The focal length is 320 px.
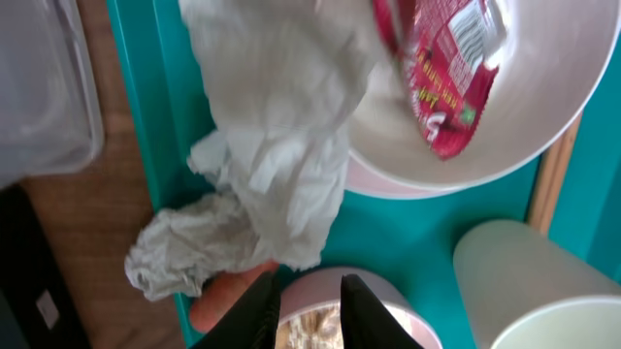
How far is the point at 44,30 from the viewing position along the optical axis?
0.512ft

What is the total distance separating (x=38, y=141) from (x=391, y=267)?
0.23m

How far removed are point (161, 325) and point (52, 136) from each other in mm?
150

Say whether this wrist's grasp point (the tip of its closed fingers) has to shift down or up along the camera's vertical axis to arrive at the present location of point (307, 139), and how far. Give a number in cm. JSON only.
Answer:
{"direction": "up", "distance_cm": 4.8}

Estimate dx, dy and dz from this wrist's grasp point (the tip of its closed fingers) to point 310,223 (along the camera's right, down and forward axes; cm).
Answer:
(0.0, -1.3, 3.9)

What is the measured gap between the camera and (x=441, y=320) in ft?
0.78

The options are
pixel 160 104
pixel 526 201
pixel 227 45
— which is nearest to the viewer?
pixel 227 45

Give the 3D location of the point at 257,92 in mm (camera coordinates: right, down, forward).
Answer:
(-21, -32, 121)

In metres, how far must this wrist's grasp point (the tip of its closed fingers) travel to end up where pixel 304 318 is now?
0.13

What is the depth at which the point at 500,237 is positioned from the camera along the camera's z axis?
18.5 centimetres

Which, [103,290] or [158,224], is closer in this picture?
[158,224]

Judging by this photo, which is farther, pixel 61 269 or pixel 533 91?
pixel 61 269

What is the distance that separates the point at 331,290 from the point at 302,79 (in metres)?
0.12

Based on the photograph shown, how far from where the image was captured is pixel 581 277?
0.14m

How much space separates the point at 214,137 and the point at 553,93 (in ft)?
0.51

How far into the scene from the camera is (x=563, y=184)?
20.1 centimetres

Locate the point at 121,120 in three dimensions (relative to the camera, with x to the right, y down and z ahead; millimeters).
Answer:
(-107, -31, 177)

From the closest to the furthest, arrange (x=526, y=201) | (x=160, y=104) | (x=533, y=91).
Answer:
(x=533, y=91) < (x=160, y=104) < (x=526, y=201)

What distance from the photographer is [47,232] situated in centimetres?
20.1

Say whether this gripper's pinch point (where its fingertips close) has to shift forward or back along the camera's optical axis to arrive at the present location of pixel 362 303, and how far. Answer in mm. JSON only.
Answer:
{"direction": "back", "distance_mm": 23}

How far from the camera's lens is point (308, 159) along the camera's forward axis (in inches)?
4.92

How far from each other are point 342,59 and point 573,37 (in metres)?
0.11

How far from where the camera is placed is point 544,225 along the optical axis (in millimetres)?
201

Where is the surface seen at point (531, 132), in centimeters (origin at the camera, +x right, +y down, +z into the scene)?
(9.9, -2.0, 14.1)

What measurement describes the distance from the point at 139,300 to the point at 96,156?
108 mm

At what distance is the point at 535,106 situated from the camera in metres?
0.14

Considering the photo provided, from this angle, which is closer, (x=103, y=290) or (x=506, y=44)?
(x=506, y=44)
